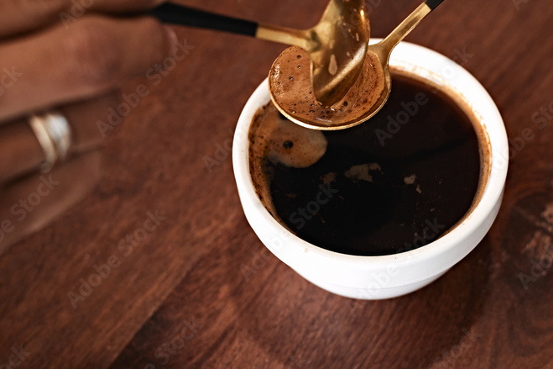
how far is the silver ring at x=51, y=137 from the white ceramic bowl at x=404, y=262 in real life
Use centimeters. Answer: 13.2
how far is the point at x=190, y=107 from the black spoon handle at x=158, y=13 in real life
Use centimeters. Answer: 13.3
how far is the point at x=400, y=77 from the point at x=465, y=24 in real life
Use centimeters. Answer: 6.2
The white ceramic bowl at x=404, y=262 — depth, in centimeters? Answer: 31.0
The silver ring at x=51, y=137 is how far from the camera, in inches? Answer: 10.6
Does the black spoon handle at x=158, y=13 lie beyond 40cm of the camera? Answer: no
